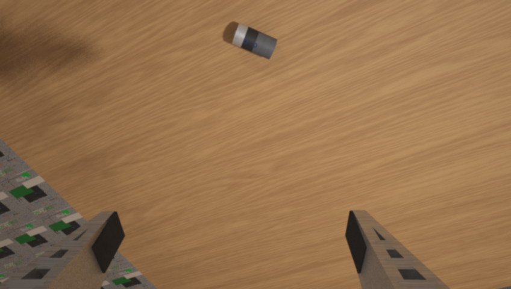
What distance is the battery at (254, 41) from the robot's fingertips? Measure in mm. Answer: That's about 289 mm.
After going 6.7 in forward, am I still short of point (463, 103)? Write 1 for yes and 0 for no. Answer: 1
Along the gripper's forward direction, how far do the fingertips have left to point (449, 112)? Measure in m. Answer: 0.314 m forward.
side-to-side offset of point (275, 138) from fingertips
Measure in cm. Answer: Best guess: 3.1 cm to the right.
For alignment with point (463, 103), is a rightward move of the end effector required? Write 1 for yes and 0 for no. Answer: 1
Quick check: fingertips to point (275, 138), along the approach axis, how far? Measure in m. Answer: I'd say 0.319 m.
